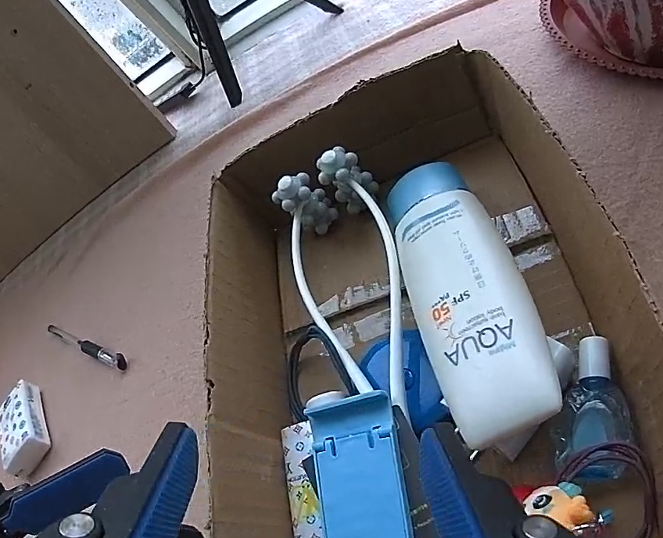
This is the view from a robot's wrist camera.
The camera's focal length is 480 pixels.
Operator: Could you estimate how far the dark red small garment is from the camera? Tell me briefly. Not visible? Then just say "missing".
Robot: missing
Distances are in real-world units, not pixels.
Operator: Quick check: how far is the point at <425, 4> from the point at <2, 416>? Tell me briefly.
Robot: I'd say 20.9 in.
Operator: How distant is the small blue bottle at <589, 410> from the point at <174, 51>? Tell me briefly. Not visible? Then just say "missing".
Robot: That's roughly 21.6 in.
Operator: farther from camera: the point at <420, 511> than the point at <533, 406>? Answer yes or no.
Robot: yes
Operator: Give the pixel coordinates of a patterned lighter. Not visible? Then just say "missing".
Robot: missing
